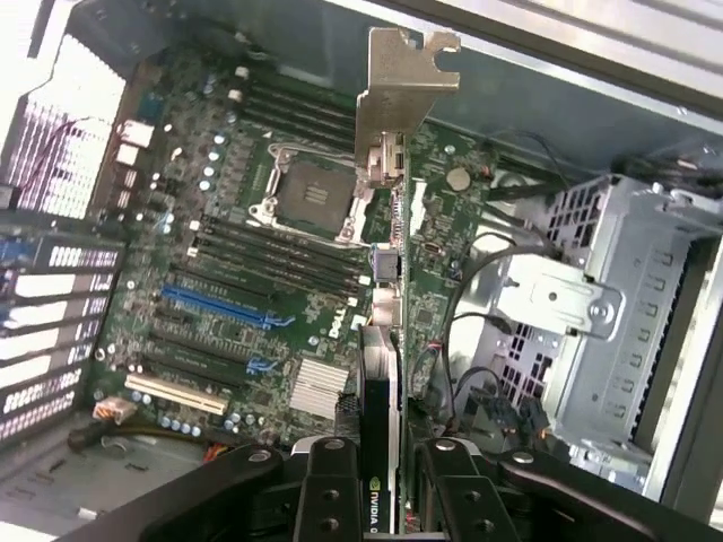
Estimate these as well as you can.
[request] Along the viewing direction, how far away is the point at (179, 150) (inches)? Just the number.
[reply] 14.7
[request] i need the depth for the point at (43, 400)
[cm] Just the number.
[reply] 32.9
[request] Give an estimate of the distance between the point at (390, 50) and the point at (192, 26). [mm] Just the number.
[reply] 298
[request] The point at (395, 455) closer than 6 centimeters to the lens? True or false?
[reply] false
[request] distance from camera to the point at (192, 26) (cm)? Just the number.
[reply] 34.0
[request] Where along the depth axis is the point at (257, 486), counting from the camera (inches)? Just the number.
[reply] 3.6
